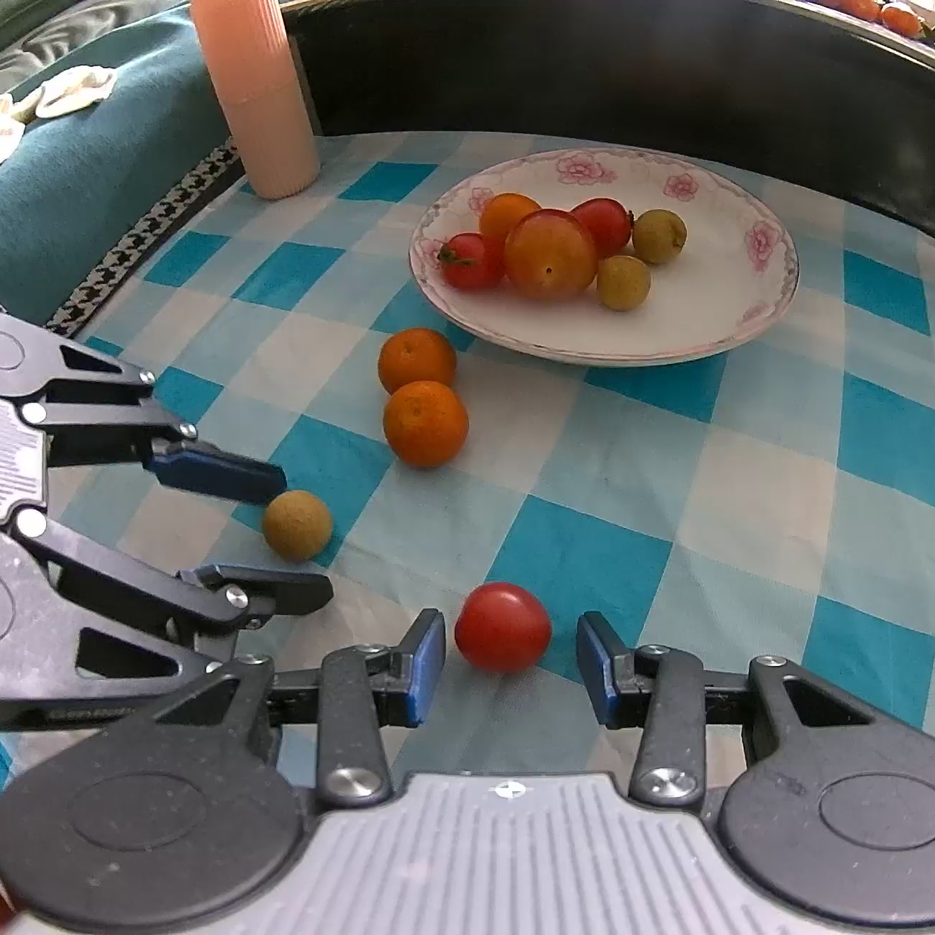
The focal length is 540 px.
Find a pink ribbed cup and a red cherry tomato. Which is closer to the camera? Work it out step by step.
Pink ribbed cup: pixel (262, 94), depth ≈ 25.9 cm
Red cherry tomato: pixel (503, 628), depth ≈ 13.6 cm
Comparison: 13.6 < 25.9
Answer: red cherry tomato
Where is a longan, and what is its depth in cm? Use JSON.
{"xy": [296, 526], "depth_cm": 17.9}
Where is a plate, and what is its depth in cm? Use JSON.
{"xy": [723, 317], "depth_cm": 21.6}
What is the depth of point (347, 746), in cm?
6.4
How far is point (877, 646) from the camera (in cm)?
15.2
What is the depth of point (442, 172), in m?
0.328
